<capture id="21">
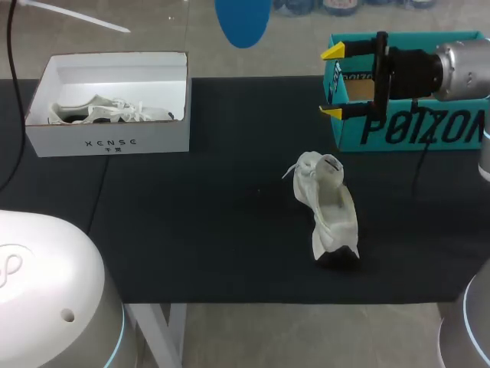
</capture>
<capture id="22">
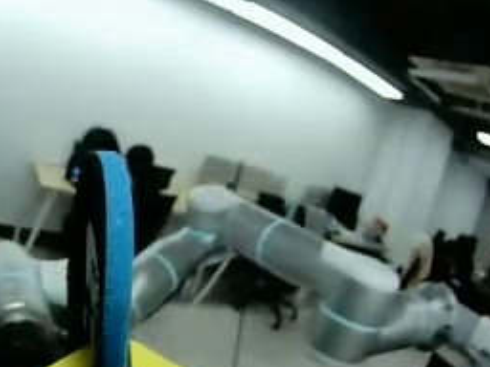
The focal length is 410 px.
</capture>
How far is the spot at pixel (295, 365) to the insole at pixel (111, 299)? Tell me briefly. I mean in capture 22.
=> Close to 3.09 metres.
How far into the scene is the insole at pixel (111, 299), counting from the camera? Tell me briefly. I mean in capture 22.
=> The insole at pixel (111, 299) sits about 0.09 metres away.
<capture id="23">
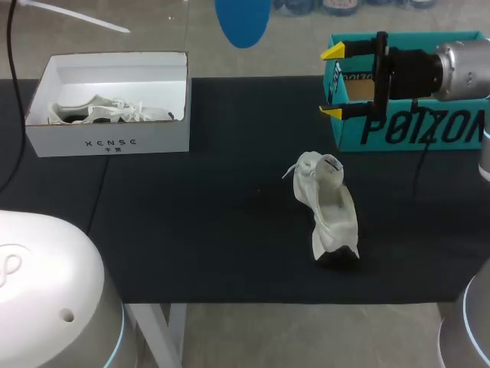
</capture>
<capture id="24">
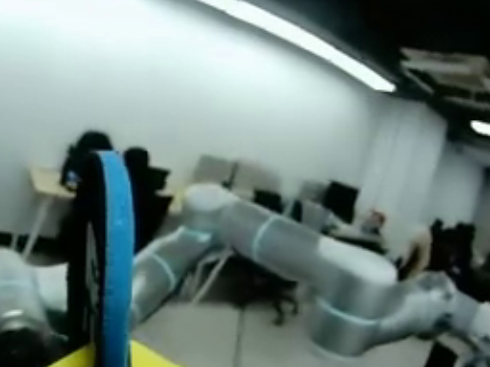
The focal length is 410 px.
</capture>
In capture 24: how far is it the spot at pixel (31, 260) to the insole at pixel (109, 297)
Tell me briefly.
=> Roughly 3.22 metres.
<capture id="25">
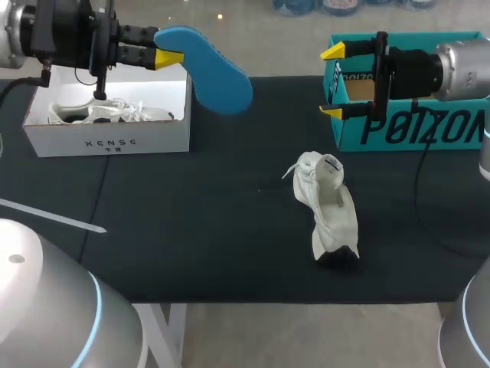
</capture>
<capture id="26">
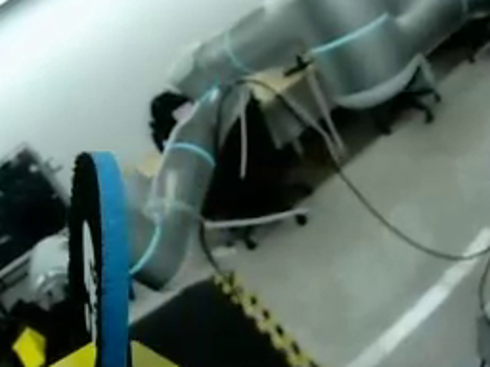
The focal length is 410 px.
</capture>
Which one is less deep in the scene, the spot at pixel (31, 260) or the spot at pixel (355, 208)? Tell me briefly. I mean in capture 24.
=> It looks like the spot at pixel (31, 260) is nearer.
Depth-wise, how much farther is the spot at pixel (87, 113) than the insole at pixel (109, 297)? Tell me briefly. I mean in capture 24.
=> 3.03 metres behind.
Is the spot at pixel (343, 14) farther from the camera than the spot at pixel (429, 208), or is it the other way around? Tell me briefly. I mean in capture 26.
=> The more distant is the spot at pixel (429, 208).
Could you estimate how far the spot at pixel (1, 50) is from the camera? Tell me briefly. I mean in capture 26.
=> It's 2.74 metres away.
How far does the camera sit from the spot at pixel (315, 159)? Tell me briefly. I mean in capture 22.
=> Approximately 4.63 metres.
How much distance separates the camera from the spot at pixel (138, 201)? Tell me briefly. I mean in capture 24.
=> Approximately 2.41 metres.
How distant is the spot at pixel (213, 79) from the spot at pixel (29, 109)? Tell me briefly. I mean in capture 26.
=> I'd say 2.75 metres.
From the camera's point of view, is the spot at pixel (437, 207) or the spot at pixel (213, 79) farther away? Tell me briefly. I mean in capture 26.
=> That would be the spot at pixel (437, 207).
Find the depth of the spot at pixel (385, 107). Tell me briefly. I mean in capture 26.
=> 3.39 metres or so.
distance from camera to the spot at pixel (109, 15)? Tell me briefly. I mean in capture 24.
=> Somewhere near 3.04 metres.
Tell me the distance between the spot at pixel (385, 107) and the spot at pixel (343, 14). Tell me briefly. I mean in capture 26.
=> Best guess: 3.21 metres.
